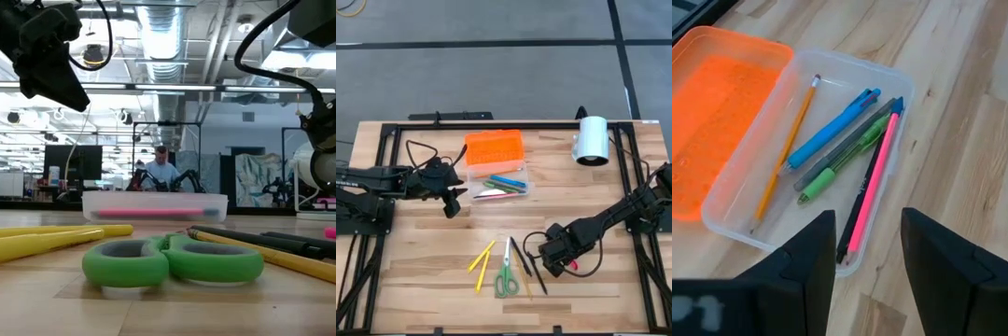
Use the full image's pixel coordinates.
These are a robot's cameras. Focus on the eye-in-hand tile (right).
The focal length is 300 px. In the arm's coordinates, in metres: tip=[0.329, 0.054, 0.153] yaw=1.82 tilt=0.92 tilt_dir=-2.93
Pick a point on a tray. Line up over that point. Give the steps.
Tray: at (766, 140)
Where the gripper would land: (849, 300)
Error right in the image ~ -0.083 m
Error up in the image ~ 0.146 m
Image right, in the arm's axes = (cos(yaw), sin(yaw)) = (cos(1.82), sin(1.82)) = (-0.247, 0.969)
Image up, in the arm's axes = (-sin(yaw), cos(yaw)) = (-0.969, -0.247)
Move = error right * image right + error up * image up = -0.083 * (-0.247, 0.969) + 0.146 * (-0.969, -0.247) = (-0.121, -0.116) m
New position = tip + move = (0.329, 0.054) + (-0.121, -0.116) = (0.208, -0.062) m
Length of the move = sqrt((-0.121)**2 + (-0.116)**2) = 0.168 m
Lined up before moving (within 0.02 m)? 0.168 >= 0.02, so no
